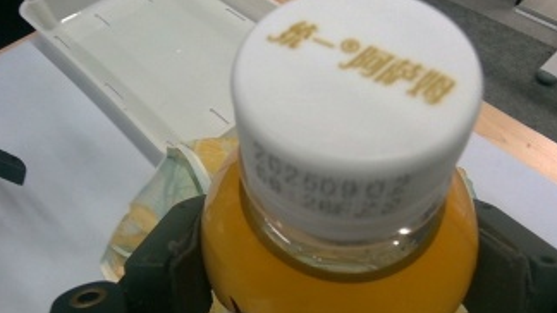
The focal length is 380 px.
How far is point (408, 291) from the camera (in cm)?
7.0
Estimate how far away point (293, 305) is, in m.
0.070
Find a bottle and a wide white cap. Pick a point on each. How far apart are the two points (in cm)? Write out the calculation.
Bottle: at (341, 241), depth ≈ 6.1 cm
Wide white cap: at (358, 71), depth ≈ 5.2 cm
Gap across the image ≈ 2.5 cm
Depth gap = 6.1 - 5.2 = 0.9 cm
Distance = sqrt(gap across the image^2 + depth gap^2) = sqrt(2.5^2 + 0.9^2) = 2.7 cm
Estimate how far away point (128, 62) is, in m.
0.425
